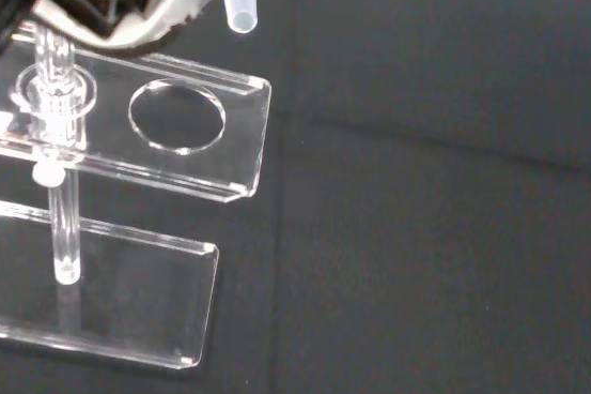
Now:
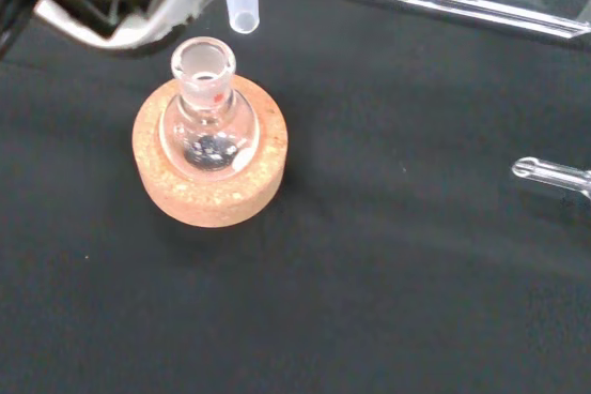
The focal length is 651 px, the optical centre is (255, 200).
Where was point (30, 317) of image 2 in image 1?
out of view
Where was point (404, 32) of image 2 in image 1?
[12, 378]
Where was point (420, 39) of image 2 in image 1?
[27, 384]
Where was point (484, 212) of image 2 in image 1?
out of view
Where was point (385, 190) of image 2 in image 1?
out of view
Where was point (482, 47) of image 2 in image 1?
[89, 389]
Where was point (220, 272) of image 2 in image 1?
out of view
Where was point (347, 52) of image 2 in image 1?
out of view
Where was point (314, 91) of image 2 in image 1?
out of view
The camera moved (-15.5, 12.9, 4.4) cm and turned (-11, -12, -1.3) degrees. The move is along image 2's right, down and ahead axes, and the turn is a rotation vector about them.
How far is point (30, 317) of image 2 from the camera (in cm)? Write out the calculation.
Match in image 1: out of view, so can't triangulate
Depth by eye ~ 32.2 cm
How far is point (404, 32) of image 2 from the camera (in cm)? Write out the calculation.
Match in image 1: (12, 378)
Lens distortion: small
With the camera's turn undone = (12, 378) rotated by (11, 12, 1.3) degrees = (161, 239)
Shift in x = 161 - 404 = -243 px
Pixels from centre = 161 - 255 = -94 px
Depth = (focal length * move right - pixels from centre * move ahead) / shift = (651 * (-15.5) - (-94) * 4.4) / (-243) = (-10090.5 - (-413.6)) / (-243) = -9676.9 / (-243) = 39.8 cm
